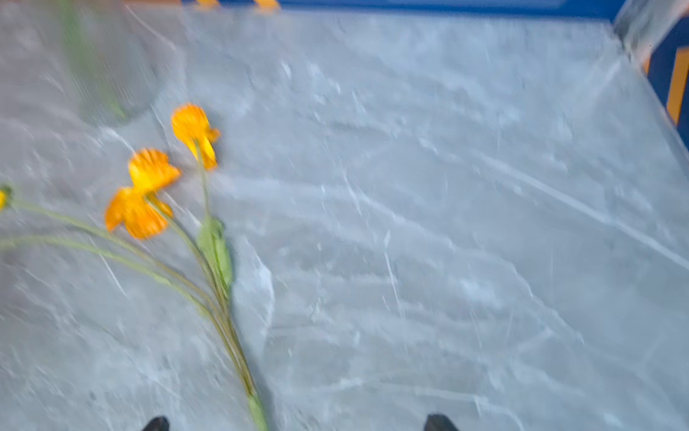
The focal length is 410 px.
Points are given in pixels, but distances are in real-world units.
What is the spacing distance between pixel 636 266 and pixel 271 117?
338 millimetres

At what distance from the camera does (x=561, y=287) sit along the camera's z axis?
0.34 m

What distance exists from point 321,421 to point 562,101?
1.261ft

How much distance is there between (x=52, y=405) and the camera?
10.17 inches

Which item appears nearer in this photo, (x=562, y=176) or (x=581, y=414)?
(x=581, y=414)

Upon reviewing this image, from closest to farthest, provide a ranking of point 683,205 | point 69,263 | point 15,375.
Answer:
point 15,375, point 69,263, point 683,205

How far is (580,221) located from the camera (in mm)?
377

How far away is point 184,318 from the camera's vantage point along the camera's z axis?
0.976 ft

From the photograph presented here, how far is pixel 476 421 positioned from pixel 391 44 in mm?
372

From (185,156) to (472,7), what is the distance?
15.91 inches

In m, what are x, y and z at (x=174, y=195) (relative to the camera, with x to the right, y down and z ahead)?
(-0.154, -0.017, 0.350)

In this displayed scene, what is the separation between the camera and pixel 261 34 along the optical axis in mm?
474

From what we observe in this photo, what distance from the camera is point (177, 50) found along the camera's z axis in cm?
44.9

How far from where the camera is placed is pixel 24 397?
0.848 ft

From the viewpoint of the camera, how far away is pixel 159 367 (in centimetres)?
27.8

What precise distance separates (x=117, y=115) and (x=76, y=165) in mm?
61

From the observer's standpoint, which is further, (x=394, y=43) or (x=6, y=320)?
(x=394, y=43)

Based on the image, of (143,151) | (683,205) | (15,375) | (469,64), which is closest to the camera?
(15,375)

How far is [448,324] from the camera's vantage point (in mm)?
318

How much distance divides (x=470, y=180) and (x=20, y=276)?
0.39 m

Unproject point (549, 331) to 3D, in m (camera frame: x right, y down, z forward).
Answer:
(0.148, 0.079, 0.324)

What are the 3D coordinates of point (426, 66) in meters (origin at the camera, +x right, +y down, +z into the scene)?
(0.088, -0.157, 0.466)
